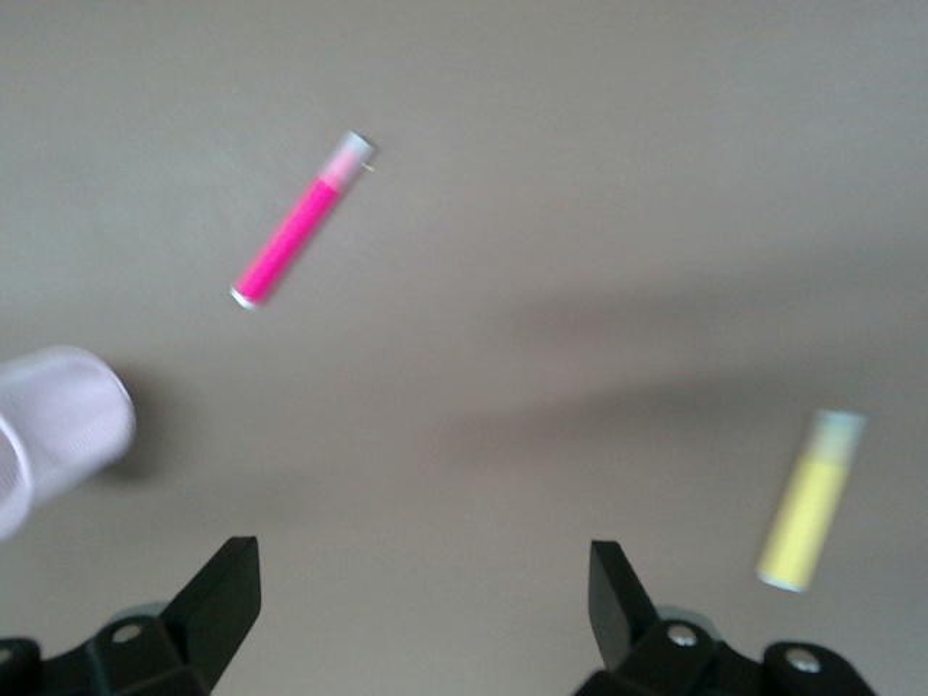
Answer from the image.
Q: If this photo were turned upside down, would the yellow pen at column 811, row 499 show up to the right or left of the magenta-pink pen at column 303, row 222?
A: left
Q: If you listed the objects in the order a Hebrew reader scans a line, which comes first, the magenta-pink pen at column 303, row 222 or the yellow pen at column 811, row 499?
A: the yellow pen
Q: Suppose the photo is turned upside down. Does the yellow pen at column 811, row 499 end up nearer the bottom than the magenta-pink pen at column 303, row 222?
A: no
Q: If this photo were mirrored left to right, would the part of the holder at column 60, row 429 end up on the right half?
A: yes
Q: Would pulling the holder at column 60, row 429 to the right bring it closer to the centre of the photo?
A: yes
